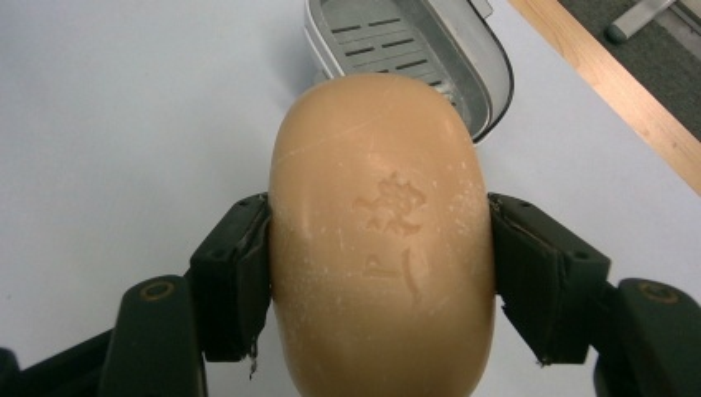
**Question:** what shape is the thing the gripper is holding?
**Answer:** It's a rounded oblong, like a thick oval bar.

**Question:** Not the pixel distance, the real one: how far is point (x=334, y=68) from point (x=182, y=186), in inches? No need to be exact. Number only.
**Answer:** 4

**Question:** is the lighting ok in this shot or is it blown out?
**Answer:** Lighting is fairly even and nothing important is blown out.

**Question:** closer to camera: the dish at (x=414, y=50) or point (x=334, y=68)?
**Answer:** point (x=334, y=68)

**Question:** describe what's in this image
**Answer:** A black two-fingered gripper holds a tan, soap-like bar with embossed characters above a white surface, with a slotted metallic-looking dish behind it and a wooden edge and dark floor at the top right.

